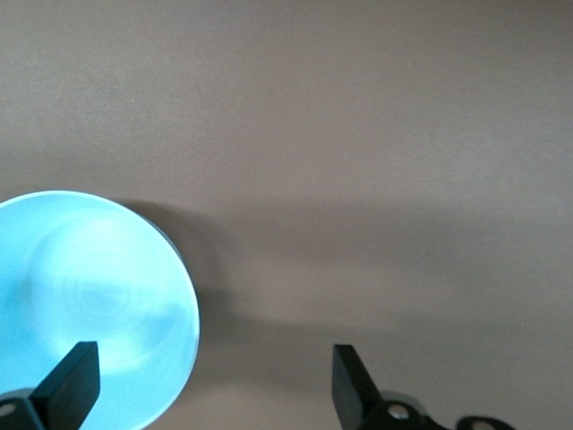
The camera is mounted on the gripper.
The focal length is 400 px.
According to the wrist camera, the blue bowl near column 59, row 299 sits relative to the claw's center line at 0.3 cm up.
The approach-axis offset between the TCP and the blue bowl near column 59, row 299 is 5.5 cm.
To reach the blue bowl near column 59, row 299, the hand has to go left.
